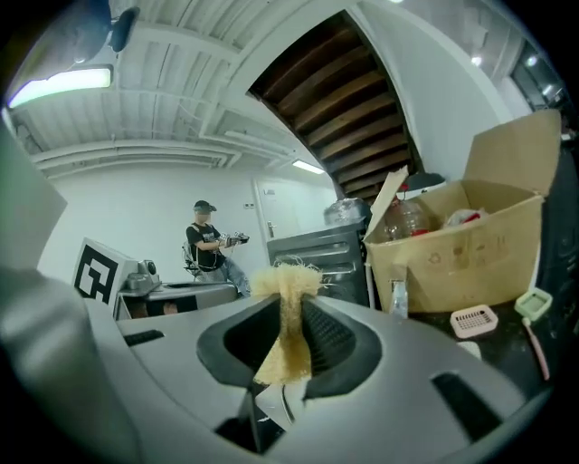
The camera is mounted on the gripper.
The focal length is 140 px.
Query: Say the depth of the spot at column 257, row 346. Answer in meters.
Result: 0.077 m.
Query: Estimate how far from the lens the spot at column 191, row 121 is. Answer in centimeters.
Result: 128.0 cm.
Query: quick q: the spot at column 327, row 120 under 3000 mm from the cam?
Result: Yes.
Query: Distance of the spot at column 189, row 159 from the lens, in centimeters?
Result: 167.2 cm.
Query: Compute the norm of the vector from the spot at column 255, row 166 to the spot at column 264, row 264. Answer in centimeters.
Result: 195.2 cm.
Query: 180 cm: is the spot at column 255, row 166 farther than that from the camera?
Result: Yes.
